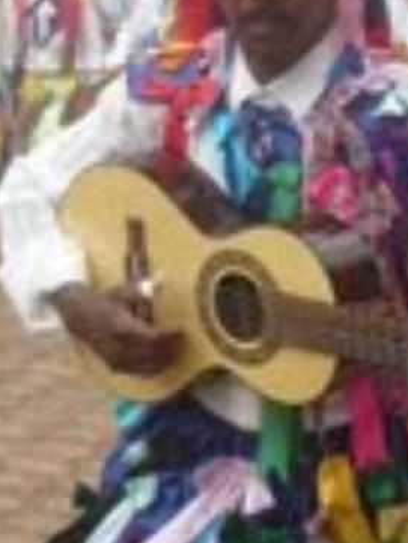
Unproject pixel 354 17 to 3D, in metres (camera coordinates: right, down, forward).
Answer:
(0.23, -0.39, 3.74)

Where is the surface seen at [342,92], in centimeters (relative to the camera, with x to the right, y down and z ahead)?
(21, -27, 364)

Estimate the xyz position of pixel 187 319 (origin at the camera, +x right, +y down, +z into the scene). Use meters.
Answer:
(-0.02, 0.07, 3.67)

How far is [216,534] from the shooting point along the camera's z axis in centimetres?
367

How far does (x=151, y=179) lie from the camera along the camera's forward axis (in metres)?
3.73

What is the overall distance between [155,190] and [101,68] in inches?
388

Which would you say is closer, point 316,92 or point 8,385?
point 316,92

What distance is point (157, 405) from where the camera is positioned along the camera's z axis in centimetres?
376

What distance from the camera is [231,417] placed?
369 centimetres

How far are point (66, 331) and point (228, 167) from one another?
0.36m

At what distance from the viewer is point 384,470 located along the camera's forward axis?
12.1ft

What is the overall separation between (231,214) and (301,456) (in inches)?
14.9

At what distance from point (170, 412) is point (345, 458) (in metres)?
0.28

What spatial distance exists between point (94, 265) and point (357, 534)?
58 centimetres

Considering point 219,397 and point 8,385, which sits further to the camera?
point 8,385

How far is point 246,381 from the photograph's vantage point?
11.8 feet

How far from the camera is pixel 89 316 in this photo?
3662 millimetres

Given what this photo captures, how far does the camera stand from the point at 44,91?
13488 millimetres

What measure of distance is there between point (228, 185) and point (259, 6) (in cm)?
27

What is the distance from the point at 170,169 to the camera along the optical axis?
3781mm

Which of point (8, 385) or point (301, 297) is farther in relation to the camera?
point (8, 385)
